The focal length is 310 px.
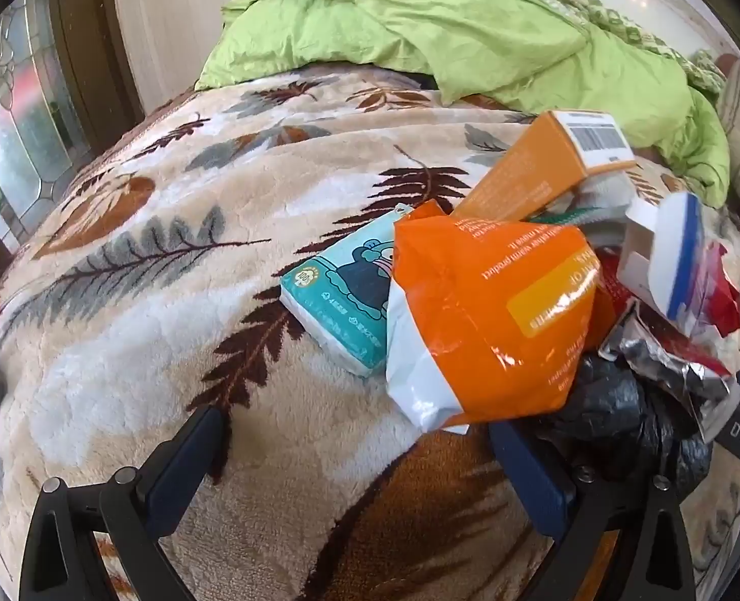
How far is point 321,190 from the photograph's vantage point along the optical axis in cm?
18.7

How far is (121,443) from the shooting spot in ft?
0.284

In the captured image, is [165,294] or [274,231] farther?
[274,231]

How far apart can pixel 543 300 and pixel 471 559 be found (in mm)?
82

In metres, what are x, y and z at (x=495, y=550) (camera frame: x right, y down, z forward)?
(0.042, 0.080, 0.071)

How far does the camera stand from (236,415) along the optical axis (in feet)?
0.334

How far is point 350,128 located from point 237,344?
0.746 ft

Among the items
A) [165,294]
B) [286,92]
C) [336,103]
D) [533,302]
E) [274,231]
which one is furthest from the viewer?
[286,92]

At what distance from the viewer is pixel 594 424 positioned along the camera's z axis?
6.7 cm

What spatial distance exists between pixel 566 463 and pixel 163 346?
0.525ft

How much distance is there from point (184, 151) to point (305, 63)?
10.20 inches

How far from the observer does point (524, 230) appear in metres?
0.073

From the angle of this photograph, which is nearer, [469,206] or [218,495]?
[218,495]

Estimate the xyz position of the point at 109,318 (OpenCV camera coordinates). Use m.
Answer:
(-0.141, 0.008, 0.126)

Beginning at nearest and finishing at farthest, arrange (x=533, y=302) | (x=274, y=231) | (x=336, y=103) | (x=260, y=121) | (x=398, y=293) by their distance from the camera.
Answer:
(x=533, y=302), (x=398, y=293), (x=274, y=231), (x=260, y=121), (x=336, y=103)

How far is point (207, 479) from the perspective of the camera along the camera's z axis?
3.32 inches

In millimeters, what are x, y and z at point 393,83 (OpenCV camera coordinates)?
(37, -314, 371)

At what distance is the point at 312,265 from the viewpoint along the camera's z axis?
0.121 m

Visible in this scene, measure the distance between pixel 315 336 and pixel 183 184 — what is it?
18.9 centimetres

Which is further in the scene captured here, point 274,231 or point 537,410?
point 274,231

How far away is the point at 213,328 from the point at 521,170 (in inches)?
5.48

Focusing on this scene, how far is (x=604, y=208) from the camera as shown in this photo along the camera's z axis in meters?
0.093

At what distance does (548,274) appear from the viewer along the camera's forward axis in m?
0.064
